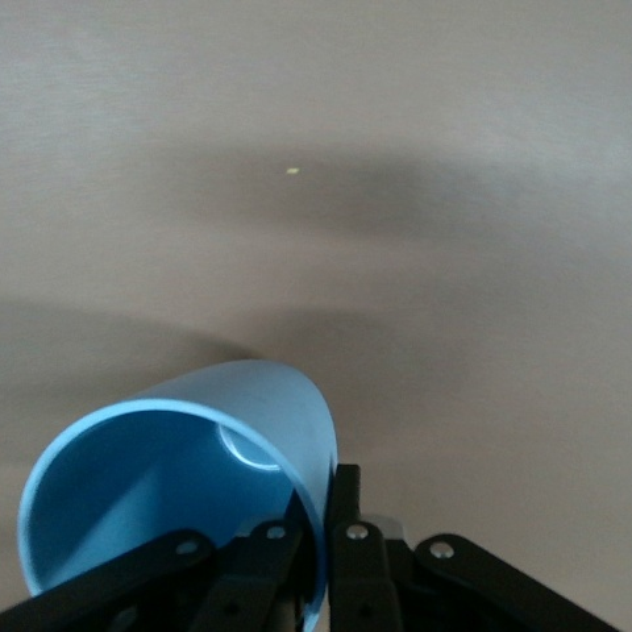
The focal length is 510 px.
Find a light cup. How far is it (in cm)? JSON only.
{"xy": [161, 489], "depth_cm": 18.8}
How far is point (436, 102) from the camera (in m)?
0.22
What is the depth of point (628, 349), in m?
0.29
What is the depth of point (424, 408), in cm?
27.1
